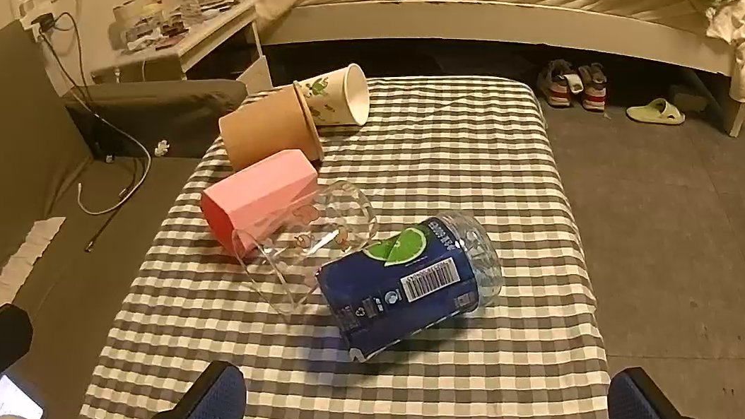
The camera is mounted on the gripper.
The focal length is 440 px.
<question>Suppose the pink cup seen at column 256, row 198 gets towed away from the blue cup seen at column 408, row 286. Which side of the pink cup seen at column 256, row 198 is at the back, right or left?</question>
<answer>right</answer>
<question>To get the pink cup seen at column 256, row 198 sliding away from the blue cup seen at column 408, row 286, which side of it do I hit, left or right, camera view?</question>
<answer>right</answer>
